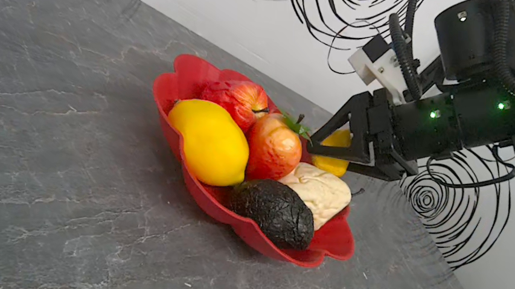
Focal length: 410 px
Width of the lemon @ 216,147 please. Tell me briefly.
0.05 m, roughly.
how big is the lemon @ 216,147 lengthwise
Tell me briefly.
Estimated 0.08 m.
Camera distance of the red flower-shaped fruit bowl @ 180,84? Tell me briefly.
0.40 m from the camera.
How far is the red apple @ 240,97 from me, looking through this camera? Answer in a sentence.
That's 0.40 m.
